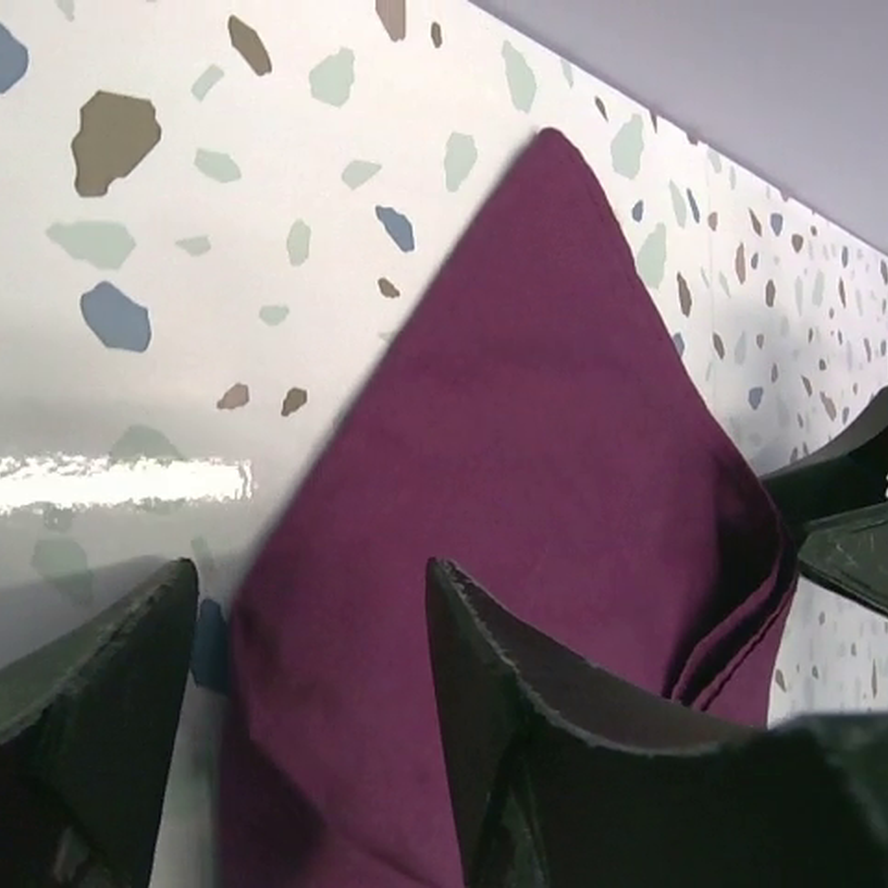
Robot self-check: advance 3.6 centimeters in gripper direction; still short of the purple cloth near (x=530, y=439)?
yes
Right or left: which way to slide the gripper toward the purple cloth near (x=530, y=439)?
right
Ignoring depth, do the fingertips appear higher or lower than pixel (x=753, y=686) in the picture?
higher
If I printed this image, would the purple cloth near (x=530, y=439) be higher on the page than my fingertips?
yes
